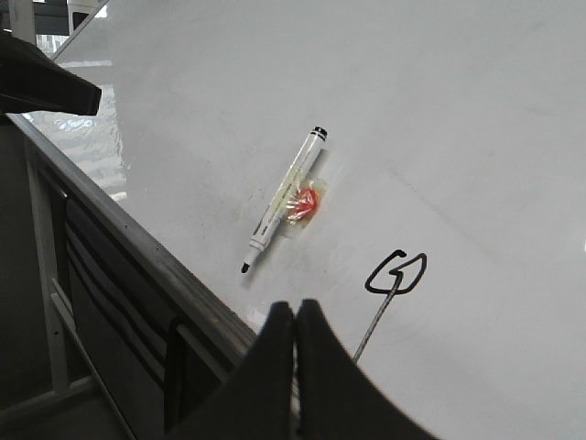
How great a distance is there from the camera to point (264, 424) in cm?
6.3

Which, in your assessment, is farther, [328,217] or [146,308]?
[146,308]

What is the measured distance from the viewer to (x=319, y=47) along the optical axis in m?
0.485

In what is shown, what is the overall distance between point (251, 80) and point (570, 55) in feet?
1.036

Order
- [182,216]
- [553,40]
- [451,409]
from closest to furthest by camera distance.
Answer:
[451,409] < [553,40] < [182,216]

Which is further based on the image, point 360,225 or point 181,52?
point 181,52

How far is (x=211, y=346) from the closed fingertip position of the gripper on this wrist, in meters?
0.309

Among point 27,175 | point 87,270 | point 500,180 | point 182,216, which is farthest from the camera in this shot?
point 27,175

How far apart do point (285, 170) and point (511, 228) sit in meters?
0.202

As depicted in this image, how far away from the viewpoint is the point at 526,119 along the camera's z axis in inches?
12.87

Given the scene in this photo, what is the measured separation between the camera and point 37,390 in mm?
1198

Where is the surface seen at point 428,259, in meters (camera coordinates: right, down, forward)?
(0.091, 0.034, 0.313)

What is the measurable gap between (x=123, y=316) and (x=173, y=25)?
42.5cm

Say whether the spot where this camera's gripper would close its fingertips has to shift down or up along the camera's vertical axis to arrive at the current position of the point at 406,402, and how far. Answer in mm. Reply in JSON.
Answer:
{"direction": "down", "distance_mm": 86}

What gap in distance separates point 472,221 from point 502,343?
8.3 cm

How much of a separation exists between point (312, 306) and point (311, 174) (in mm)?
304

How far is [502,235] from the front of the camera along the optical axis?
0.296 metres

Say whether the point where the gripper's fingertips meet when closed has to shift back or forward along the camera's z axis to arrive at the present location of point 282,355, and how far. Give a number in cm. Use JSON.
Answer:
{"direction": "back", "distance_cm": 3.3}

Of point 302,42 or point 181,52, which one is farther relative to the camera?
point 181,52

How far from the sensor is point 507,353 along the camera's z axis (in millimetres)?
263

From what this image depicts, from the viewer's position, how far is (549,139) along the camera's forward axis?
311mm

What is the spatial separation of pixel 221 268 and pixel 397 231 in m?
0.160

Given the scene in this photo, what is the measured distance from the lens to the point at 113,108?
644 millimetres

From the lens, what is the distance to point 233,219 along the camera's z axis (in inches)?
16.60

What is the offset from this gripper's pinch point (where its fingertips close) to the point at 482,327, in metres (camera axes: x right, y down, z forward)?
(0.113, 0.040, 0.159)

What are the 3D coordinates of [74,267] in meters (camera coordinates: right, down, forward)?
(-0.369, 0.094, 0.752)

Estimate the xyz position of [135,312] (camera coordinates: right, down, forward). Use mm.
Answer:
(-198, 125, 553)
